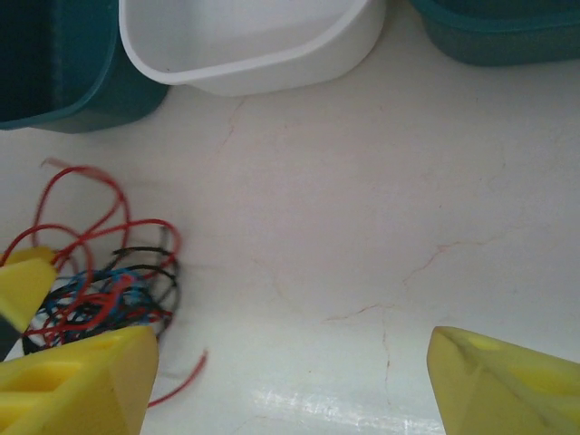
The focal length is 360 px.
Which horizontal side of the white plastic tray seen at 224,47 does the robot's hand occupy in the photo?
Answer:
right
Is my hand over to the right of the teal bin seen at 69,79? Answer yes or no.
Answer:
yes
State whether the teal bin seen at 69,79 lies to the right or left of the dark teal plastic tray seen at 480,32 as seen in the image.
Answer:
left
To reach the dark teal plastic tray seen at 480,32, which is stationary, would the teal bin seen at 69,79 move closer to the camera or farther from the camera?
Answer:
closer
Avoiding the dark teal plastic tray seen at 480,32: gripper up or down in frame?
Answer:
down
